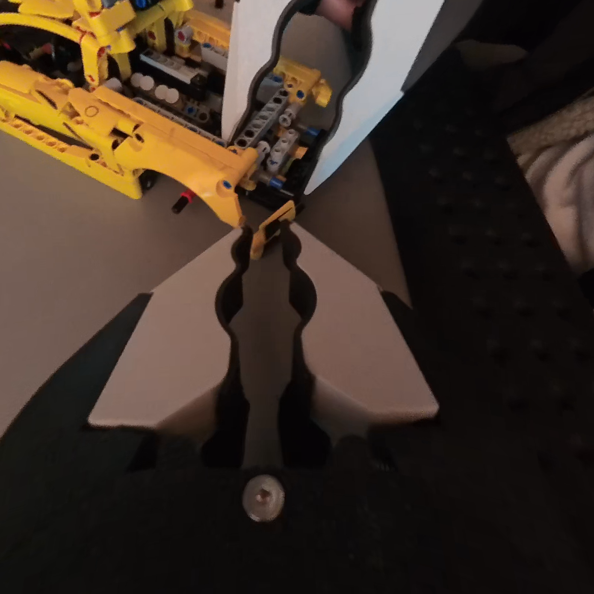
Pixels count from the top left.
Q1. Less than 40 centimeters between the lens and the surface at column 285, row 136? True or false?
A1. true

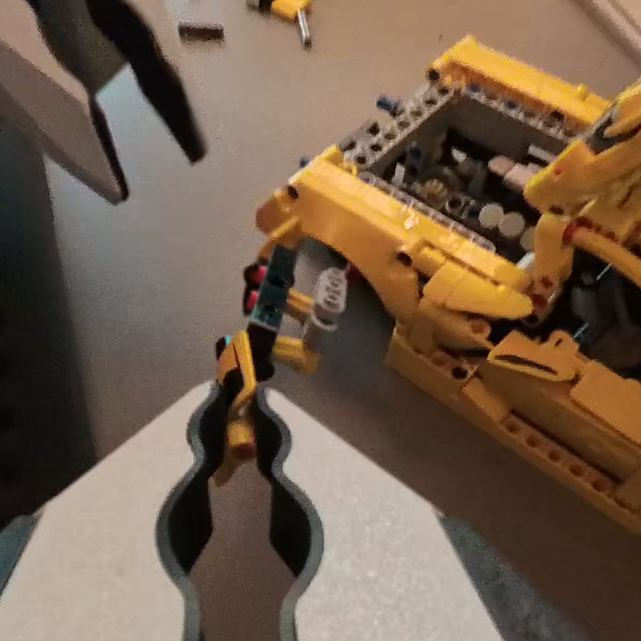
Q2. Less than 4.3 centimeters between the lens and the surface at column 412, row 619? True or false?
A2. false

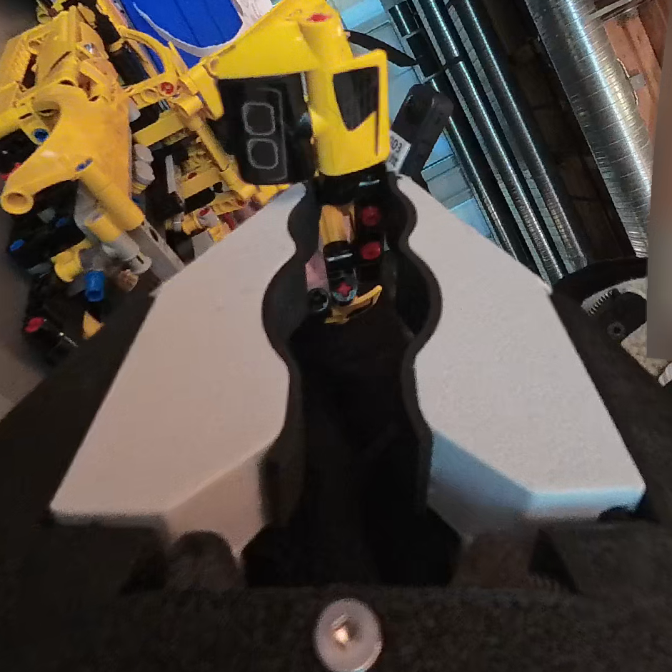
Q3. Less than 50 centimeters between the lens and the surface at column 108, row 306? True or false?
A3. true

